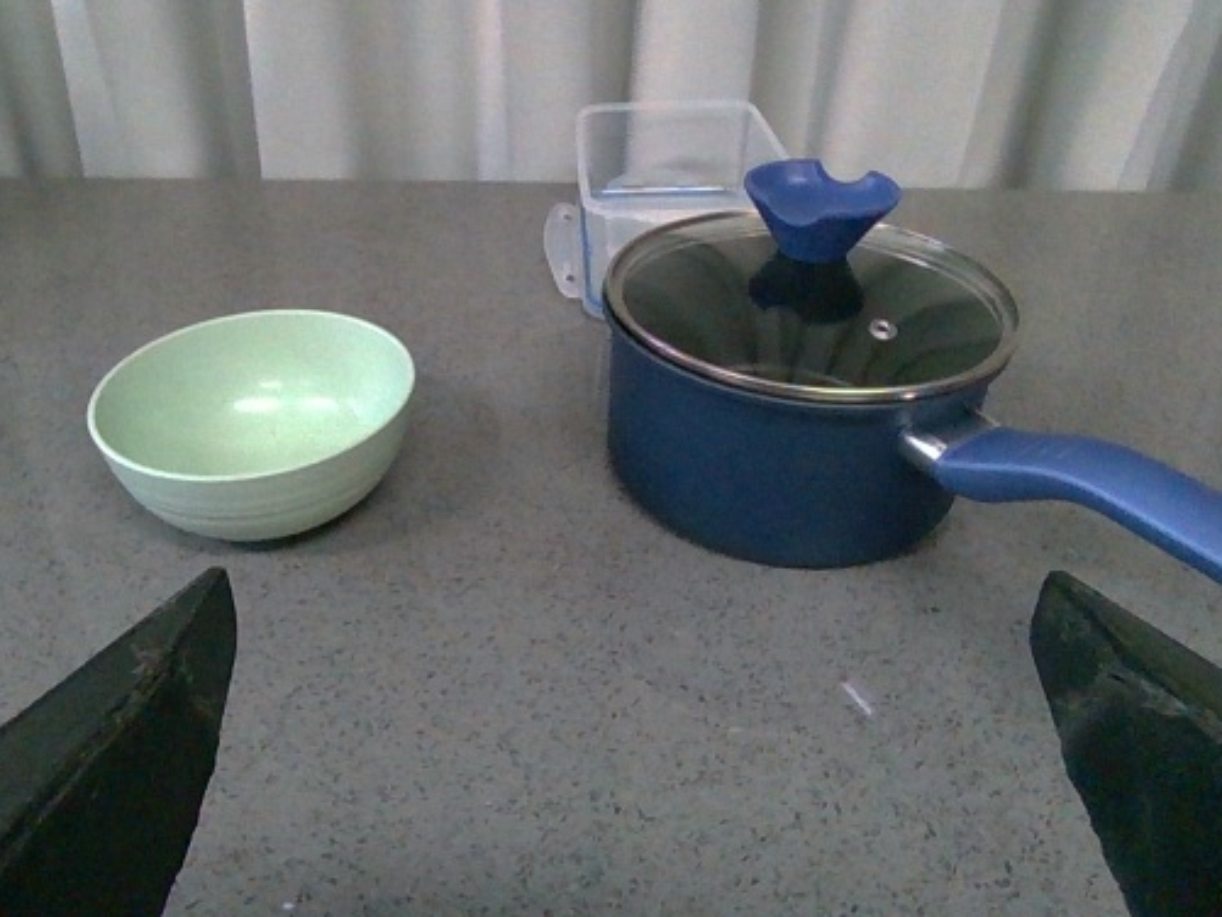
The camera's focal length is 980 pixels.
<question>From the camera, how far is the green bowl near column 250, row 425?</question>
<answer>That's 0.462m.</answer>
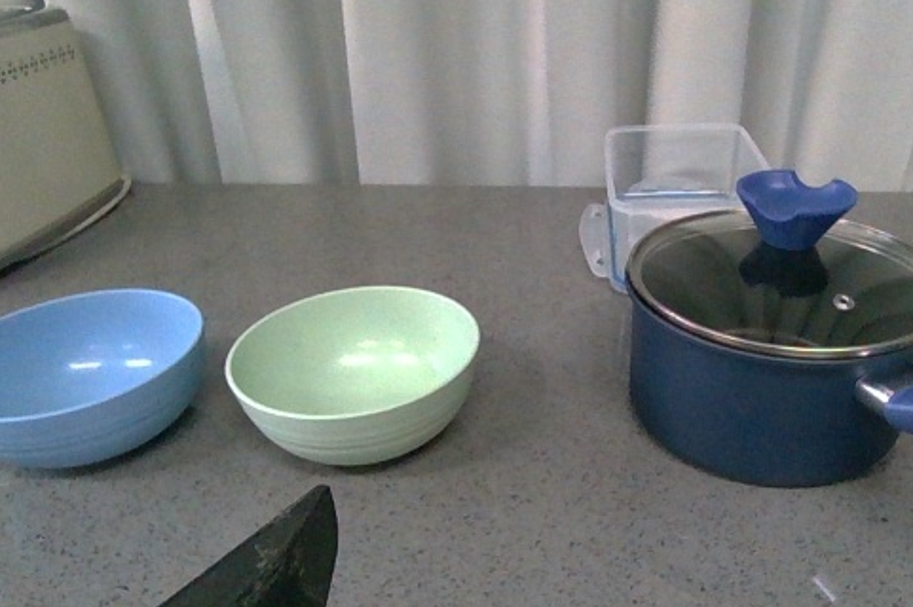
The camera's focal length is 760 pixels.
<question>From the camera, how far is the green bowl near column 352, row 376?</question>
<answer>That's 0.463m.</answer>
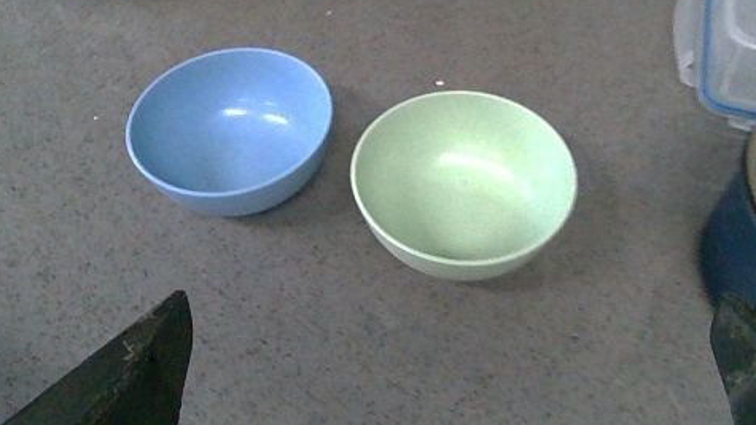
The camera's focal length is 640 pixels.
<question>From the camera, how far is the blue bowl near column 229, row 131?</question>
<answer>That's 0.464m.</answer>
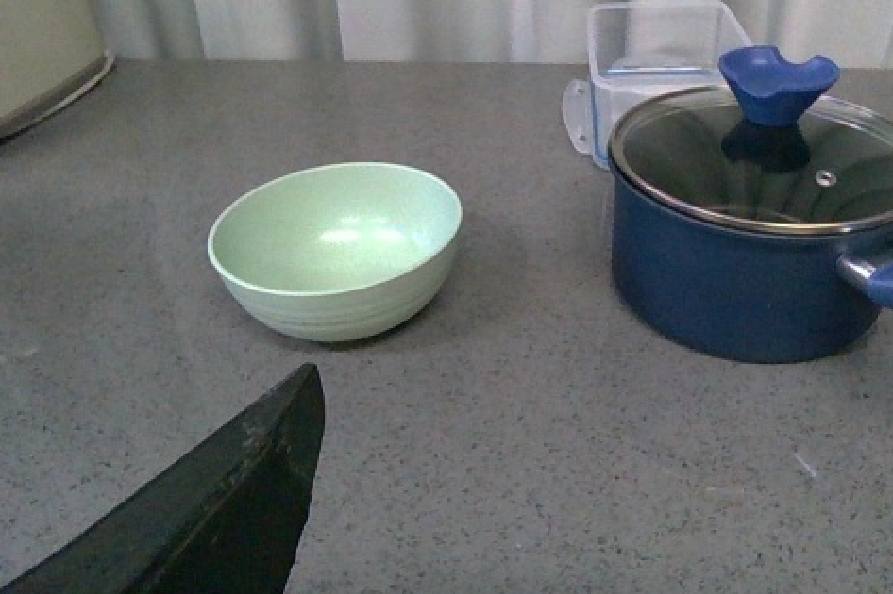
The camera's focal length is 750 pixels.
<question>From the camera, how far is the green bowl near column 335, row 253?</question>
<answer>That's 0.461m.</answer>
